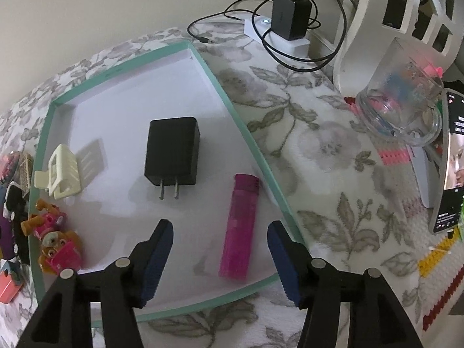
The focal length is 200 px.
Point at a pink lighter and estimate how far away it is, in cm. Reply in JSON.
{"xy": [239, 230], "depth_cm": 13.9}
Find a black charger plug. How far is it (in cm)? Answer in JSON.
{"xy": [172, 156], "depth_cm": 15.0}
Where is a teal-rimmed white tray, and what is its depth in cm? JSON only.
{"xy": [241, 123], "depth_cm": 16.0}
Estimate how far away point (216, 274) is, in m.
0.133
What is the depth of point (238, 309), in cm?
12.1
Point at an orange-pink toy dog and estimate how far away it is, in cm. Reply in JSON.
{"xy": [57, 248], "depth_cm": 11.4}
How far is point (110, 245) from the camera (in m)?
0.146
